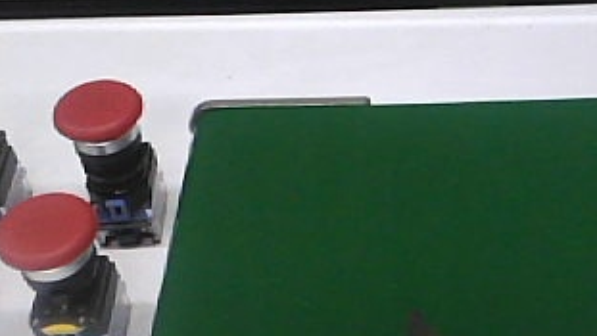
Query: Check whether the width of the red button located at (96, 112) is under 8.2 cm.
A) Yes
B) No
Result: A)
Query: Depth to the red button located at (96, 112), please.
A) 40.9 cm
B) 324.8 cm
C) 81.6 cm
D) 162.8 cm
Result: A)
